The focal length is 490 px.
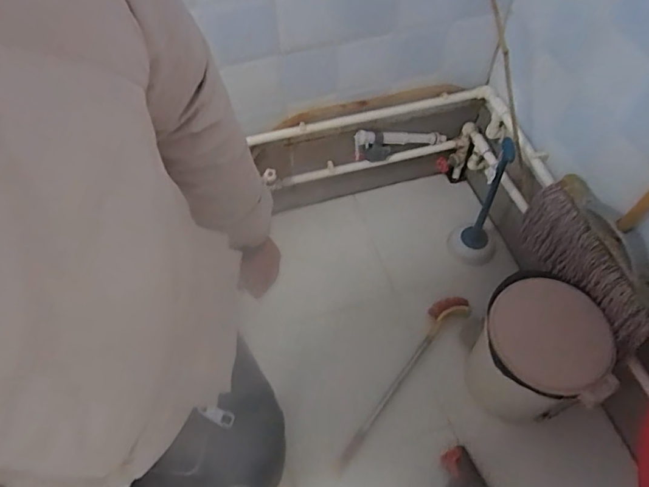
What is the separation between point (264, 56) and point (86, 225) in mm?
1056

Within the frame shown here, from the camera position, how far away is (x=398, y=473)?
1.15 metres

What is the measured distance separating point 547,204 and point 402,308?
1.524 feet

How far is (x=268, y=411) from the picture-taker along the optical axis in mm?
1025

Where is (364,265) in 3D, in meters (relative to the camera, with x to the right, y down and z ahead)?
(0.120, 0.064, 1.452)

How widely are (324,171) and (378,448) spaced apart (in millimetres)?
765

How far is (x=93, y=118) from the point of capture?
0.17m

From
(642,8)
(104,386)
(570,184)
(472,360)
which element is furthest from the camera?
(472,360)

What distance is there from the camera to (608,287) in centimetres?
104.2

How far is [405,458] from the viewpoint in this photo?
1.17 metres

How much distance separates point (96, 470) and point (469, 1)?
1235 millimetres

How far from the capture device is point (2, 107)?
0.472ft

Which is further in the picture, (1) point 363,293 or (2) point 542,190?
(1) point 363,293

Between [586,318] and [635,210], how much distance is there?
24.1cm

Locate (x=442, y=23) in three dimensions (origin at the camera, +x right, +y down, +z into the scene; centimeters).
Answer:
(28.6, -53.3, 118.4)

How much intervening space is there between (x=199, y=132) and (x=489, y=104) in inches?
43.05

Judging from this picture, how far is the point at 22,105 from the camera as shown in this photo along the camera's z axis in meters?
0.15

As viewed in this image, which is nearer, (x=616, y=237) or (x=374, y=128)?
(x=616, y=237)

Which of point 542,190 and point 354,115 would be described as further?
point 354,115

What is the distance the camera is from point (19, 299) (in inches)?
6.34

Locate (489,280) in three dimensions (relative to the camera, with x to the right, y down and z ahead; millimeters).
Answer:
(470, 104, 1387)

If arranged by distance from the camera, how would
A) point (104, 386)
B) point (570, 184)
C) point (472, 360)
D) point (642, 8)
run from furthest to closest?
point (472, 360) > point (570, 184) > point (642, 8) > point (104, 386)

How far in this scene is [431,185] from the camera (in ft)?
5.24
